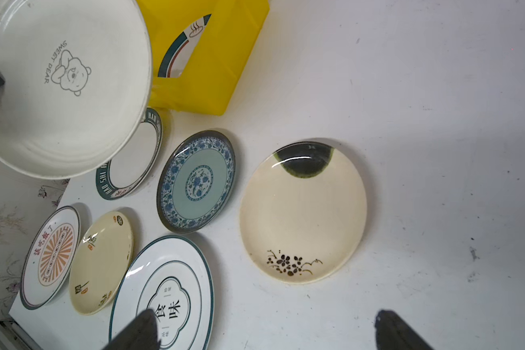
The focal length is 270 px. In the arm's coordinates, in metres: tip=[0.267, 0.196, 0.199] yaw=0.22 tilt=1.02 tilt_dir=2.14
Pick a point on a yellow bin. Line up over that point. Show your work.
Yellow bin: at (233, 0)
Where the gripper would land: (365, 316)
Offset right in the image ≈ -0.106 m
Offset up in the image ≈ 0.387 m
Image right, in the arm's axes = (cos(yaw), sin(yaw)) = (cos(0.22), sin(0.22)) = (0.976, 0.218)
Image up, in the arm's axes = (-sin(yaw), cos(yaw)) = (-0.218, 0.976)
Move = offset right × image right + offset up × image up = -0.106 × (0.976, 0.218) + 0.387 × (-0.218, 0.976) = (-0.188, 0.355) m
Target = tip + move = (0.267, 0.196) + (-0.188, 0.355) = (0.079, 0.551) m
Length of the move = √((-0.188)² + 0.355²) = 0.402 m
Lined up before moving (within 0.02 m)? 0.402 ≥ 0.02, so no
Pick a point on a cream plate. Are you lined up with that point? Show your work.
Cream plate: at (303, 207)
Where the gripper would land: (365, 316)
Offset right in the image ≈ -0.052 m
Offset up in the image ≈ 0.106 m
Image right, in the arm's axes = (cos(yaw), sin(yaw)) = (cos(0.22), sin(0.22)) = (0.976, 0.218)
Image up, in the arm's axes = (-sin(yaw), cos(yaw)) = (-0.218, 0.976)
Move = offset right × image right + offset up × image up = -0.052 × (0.976, 0.218) + 0.106 × (-0.218, 0.976) = (-0.074, 0.092) m
Target = tip + move = (0.267, 0.196) + (-0.074, 0.092) = (0.193, 0.288) m
Length of the move = √((-0.074)² + 0.092²) = 0.118 m
Lined up (within 0.02 m)? 0.118 ≥ 0.02, so no
